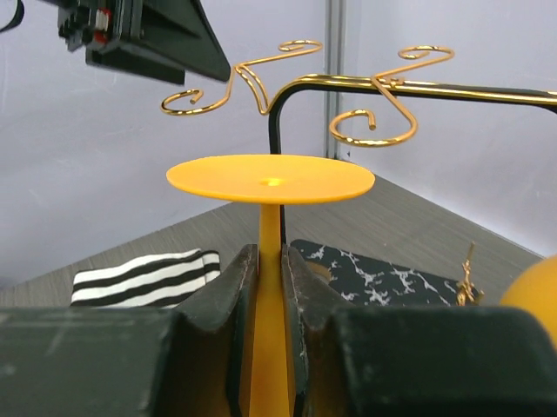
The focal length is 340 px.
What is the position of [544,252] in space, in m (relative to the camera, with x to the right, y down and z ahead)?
(0.403, 0.060, 0.504)

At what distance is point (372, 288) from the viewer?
17.47 inches

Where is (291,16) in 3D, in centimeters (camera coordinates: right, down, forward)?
(3.2, -36.7, 63.6)

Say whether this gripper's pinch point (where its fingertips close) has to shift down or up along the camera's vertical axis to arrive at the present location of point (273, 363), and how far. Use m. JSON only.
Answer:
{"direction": "down", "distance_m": 0.040}

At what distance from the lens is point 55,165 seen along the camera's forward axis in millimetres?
537

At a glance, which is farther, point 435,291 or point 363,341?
point 435,291

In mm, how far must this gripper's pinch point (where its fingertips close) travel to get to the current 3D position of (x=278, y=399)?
57

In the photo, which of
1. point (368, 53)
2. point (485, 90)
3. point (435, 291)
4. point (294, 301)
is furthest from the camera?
point (368, 53)

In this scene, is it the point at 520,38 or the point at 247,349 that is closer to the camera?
the point at 247,349

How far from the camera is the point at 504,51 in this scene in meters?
0.467

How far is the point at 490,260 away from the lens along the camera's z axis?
496mm

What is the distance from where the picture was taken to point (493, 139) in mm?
520

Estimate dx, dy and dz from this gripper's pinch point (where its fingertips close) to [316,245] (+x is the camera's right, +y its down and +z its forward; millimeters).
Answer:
(67, 33, 373)

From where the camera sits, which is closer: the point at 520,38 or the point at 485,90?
the point at 485,90

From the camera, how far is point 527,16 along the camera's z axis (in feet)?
1.420

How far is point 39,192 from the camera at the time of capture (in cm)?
54.3

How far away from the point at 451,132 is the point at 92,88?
0.582m

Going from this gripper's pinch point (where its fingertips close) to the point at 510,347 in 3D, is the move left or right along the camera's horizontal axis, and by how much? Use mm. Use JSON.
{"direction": "right", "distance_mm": 24}

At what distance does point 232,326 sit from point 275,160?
0.096 meters

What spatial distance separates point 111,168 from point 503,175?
0.639 metres

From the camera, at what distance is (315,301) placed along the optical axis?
84 mm

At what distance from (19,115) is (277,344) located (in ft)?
1.787

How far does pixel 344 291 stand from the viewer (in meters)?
0.444

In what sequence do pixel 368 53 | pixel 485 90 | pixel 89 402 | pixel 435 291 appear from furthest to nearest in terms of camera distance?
pixel 368 53 → pixel 435 291 → pixel 485 90 → pixel 89 402

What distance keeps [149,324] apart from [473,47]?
2.004 ft

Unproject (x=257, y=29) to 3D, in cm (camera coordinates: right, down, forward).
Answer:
(-3.0, -33.0, 61.3)

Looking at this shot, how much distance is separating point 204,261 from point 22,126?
1.082 feet
